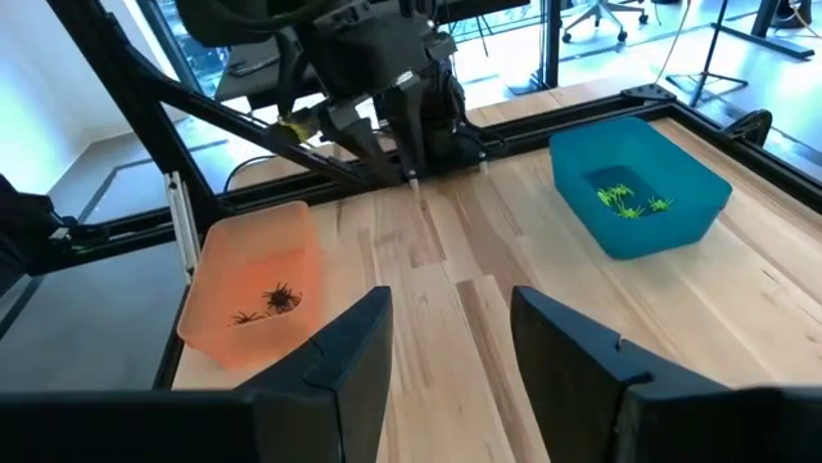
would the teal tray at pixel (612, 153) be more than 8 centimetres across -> Yep
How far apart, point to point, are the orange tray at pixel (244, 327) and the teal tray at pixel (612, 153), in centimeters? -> ~50.7 centimetres
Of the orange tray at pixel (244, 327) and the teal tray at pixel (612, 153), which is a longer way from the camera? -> The teal tray
